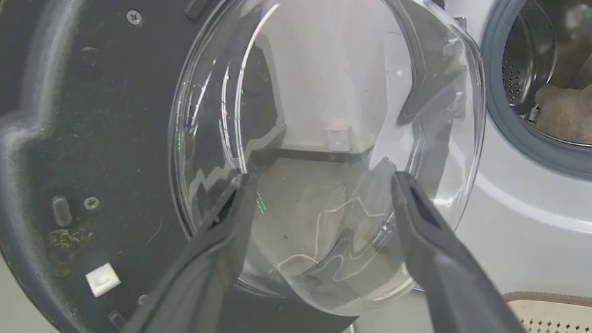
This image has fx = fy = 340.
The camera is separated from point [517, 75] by 72.8 cm.
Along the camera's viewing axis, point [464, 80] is 27.9 cm out.
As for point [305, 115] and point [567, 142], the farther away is point [567, 142].
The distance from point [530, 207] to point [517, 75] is 38.9 cm.
